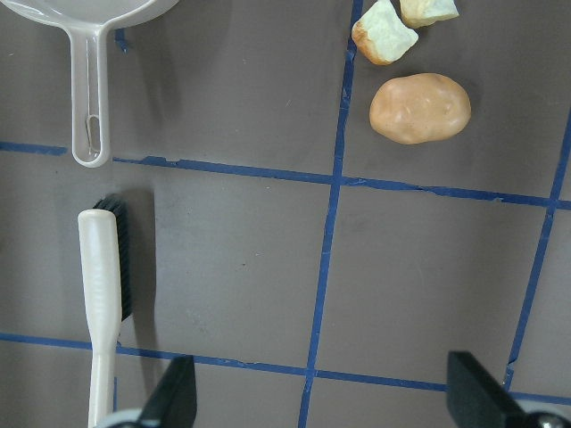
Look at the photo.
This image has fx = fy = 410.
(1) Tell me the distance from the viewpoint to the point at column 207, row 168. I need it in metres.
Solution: 0.46 m
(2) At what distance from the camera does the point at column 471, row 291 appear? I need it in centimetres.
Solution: 48 cm
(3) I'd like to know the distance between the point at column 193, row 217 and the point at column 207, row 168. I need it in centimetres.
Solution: 6 cm
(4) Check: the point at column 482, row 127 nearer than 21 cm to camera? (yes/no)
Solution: no
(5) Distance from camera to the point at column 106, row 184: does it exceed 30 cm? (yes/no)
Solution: yes
